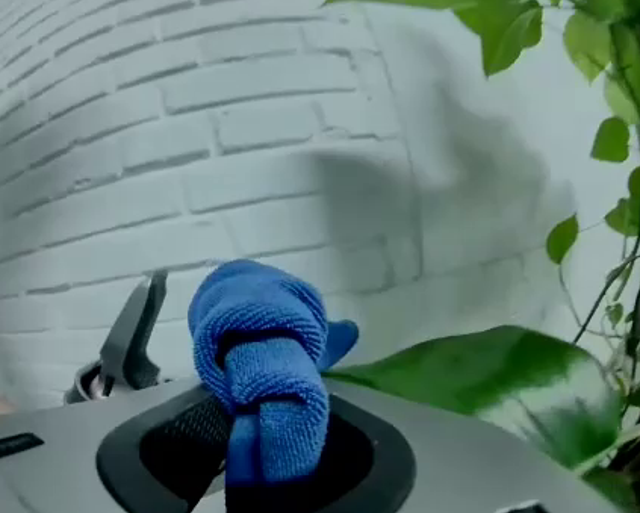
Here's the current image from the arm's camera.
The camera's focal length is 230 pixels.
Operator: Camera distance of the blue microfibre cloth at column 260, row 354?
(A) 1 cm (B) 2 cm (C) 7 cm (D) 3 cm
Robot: (C)
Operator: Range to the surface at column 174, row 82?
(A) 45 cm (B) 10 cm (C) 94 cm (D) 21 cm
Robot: (D)
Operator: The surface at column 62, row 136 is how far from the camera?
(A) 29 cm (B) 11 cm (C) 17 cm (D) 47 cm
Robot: (C)
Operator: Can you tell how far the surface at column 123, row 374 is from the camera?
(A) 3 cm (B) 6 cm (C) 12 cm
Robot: (C)
